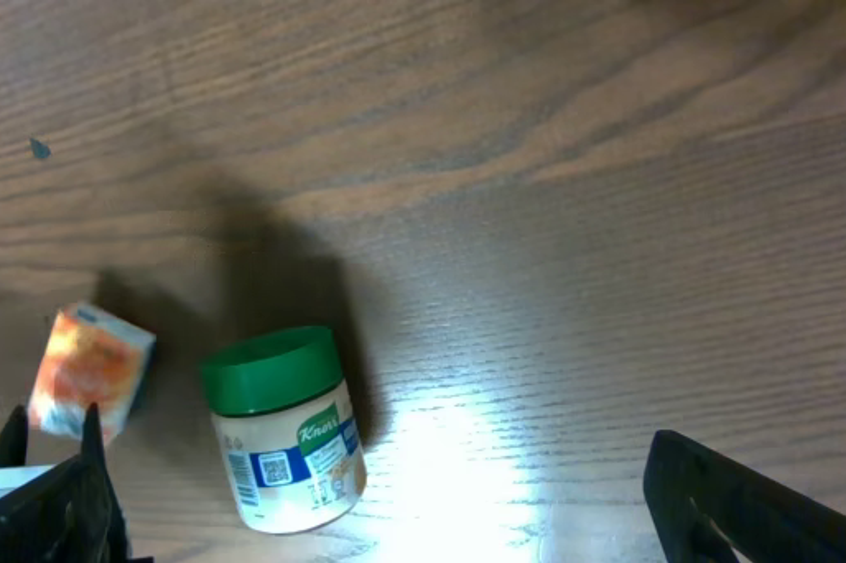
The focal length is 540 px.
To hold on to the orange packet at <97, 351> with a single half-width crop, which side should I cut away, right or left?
Right

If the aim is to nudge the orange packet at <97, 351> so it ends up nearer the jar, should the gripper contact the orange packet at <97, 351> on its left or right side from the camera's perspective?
Left

